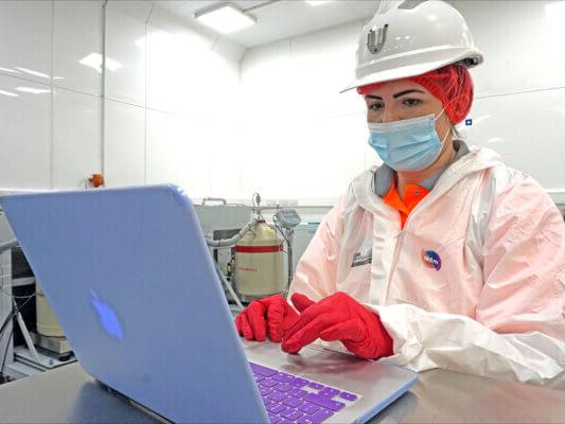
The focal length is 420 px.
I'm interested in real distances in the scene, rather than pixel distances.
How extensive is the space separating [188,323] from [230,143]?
5.04 metres

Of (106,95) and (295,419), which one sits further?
(106,95)

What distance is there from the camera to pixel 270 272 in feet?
9.56

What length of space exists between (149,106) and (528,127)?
3588mm

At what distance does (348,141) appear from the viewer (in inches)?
178

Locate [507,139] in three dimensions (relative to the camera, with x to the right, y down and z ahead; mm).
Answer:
(1971, -636, 3605)

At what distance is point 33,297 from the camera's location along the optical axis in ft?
7.52

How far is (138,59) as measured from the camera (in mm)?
4232

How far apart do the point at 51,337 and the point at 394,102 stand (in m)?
2.08

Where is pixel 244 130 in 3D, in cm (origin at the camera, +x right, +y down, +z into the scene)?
(-49, -104, 536)

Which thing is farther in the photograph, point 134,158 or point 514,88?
point 134,158

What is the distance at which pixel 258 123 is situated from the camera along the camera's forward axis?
5224 mm

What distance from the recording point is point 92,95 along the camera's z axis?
3866 mm

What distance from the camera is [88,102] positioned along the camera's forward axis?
3835 mm

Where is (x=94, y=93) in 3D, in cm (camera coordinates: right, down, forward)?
(-173, -109, 388)

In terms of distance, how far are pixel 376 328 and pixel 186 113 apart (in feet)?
14.4

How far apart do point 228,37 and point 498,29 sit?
9.82ft

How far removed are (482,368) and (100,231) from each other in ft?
2.20

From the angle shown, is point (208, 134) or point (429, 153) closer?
point (429, 153)

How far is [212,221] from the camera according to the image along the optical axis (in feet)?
8.79

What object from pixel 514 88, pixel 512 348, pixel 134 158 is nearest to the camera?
pixel 512 348

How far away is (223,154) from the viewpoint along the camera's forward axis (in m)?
5.16

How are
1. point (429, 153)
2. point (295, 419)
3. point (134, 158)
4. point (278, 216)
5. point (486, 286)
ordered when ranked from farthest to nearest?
point (134, 158), point (278, 216), point (429, 153), point (486, 286), point (295, 419)
